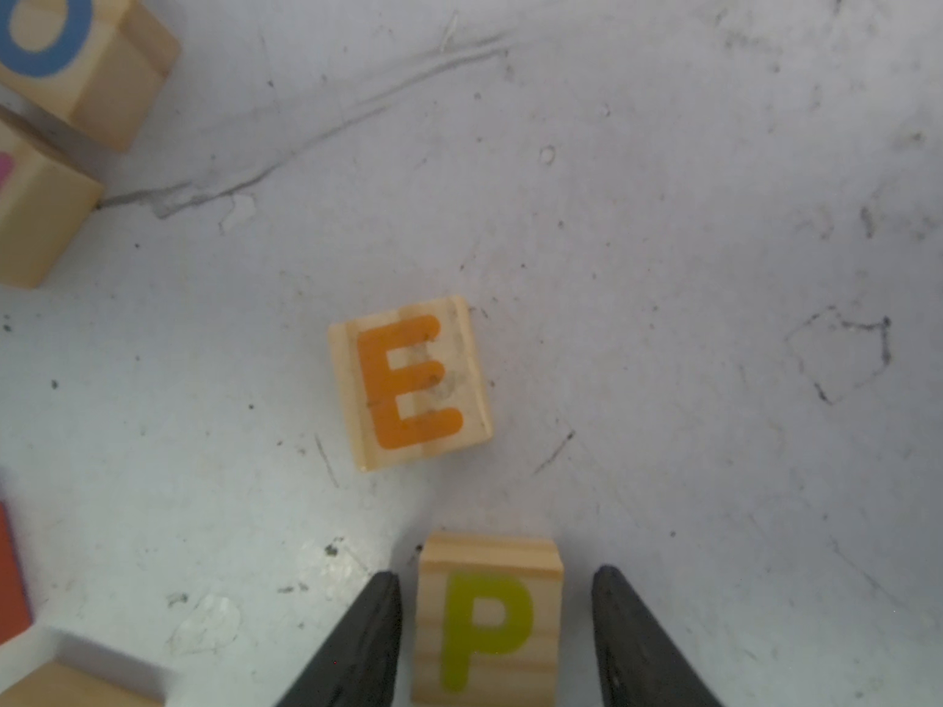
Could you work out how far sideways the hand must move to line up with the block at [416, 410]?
0.7 in left
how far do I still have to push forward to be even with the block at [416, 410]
0.4 in
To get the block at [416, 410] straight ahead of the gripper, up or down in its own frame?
up
